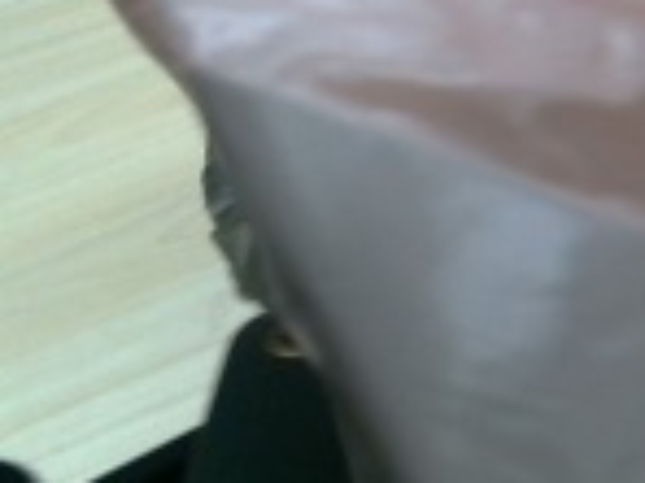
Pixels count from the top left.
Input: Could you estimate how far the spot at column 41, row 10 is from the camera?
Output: I'd estimate 17.8 in.
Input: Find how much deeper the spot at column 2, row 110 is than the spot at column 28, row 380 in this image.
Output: The gap is 3.3 in.
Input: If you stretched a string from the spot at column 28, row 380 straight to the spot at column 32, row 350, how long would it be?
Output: That's roughly 0.4 in.
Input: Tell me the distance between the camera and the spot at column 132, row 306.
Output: The camera is 13.4 in from the spot at column 132, row 306.
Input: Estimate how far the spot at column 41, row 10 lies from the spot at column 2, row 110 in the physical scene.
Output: 2.5 in or so.
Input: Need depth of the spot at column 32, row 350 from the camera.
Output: About 13.3 in.
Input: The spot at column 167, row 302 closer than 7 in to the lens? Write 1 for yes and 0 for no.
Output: 0
